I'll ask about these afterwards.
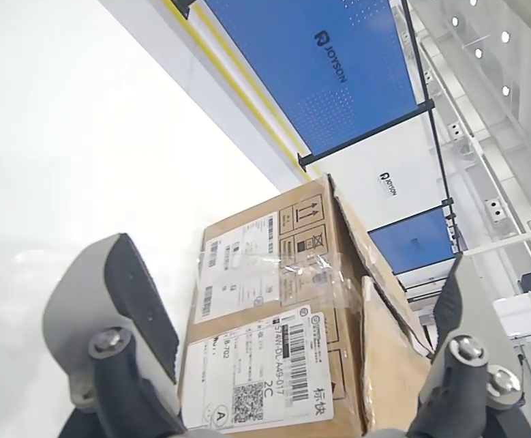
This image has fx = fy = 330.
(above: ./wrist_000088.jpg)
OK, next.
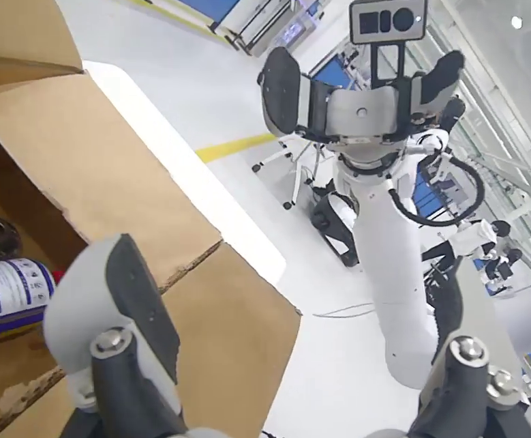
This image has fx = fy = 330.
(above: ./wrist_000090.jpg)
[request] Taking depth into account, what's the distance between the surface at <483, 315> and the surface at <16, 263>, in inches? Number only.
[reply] 13.8
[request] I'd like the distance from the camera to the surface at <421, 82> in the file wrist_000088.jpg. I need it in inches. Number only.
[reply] 89.4
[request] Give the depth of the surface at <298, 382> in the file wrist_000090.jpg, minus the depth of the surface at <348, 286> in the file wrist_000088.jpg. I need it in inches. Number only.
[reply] 51.4
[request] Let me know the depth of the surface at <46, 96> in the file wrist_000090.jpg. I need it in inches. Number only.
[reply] 12.8
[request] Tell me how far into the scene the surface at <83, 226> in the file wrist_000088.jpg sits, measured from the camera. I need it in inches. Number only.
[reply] 10.6
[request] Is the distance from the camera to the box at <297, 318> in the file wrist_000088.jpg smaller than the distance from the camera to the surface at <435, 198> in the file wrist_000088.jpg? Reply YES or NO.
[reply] YES.
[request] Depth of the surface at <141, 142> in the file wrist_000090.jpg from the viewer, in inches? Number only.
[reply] 14.7
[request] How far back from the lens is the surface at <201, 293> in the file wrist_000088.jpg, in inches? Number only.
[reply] 13.3
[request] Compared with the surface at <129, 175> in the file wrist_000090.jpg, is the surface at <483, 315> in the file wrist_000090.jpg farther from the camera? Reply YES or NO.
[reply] NO.
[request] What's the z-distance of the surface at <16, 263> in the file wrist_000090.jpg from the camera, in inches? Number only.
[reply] 11.6
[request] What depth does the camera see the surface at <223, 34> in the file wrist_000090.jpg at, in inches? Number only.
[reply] 174.4
